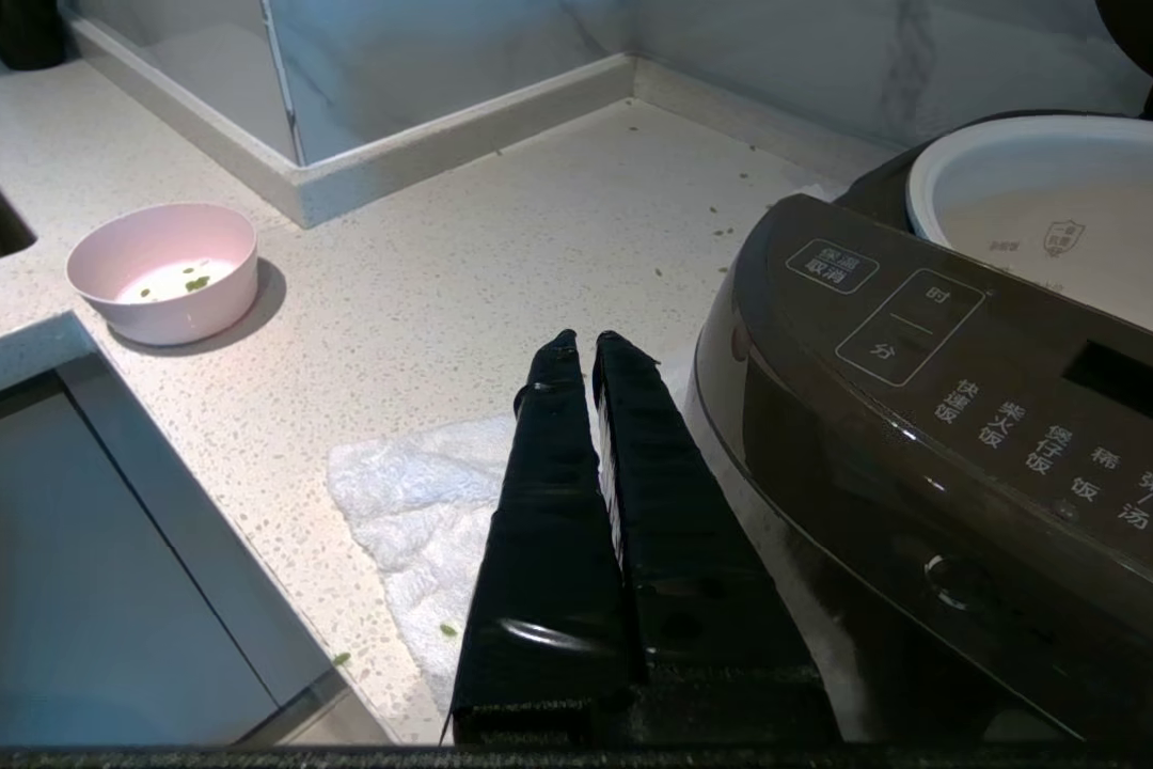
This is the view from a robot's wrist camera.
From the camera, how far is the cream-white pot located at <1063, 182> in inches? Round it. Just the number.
13
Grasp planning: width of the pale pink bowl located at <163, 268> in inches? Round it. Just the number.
5
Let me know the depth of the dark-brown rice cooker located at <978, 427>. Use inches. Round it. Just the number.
6
